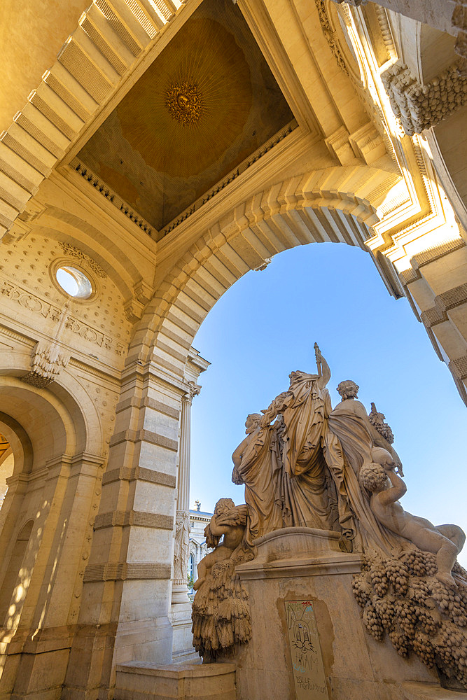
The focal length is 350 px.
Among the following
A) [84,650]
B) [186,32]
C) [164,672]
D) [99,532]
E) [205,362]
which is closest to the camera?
[164,672]

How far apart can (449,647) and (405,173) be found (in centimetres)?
547

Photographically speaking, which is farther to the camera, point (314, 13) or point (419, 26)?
point (314, 13)

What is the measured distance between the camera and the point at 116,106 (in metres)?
8.74

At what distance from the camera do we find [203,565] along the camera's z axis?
5.01 m

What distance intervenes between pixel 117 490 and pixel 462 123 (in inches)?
285

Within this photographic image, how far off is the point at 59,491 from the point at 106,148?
330 inches

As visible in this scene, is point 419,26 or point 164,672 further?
point 164,672

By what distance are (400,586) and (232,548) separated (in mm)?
2437

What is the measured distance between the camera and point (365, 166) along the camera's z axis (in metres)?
6.27

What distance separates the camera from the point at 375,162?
608 cm

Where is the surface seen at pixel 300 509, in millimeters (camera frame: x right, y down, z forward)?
(894, 2141, 4746)

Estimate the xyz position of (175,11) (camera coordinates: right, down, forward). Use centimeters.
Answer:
(-61, -358, 373)

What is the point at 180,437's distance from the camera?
9.49 m

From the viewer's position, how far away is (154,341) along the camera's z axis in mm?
8406

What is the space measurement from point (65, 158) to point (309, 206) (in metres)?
5.79

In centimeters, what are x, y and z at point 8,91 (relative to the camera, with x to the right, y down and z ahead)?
(-256, -295, 402)

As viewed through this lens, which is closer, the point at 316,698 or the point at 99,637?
the point at 316,698

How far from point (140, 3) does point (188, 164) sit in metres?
6.64

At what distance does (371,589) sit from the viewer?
358cm

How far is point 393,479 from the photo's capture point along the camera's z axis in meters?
3.93

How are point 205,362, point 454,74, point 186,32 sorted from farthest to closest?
point 205,362
point 186,32
point 454,74

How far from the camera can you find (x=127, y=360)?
27.6 feet
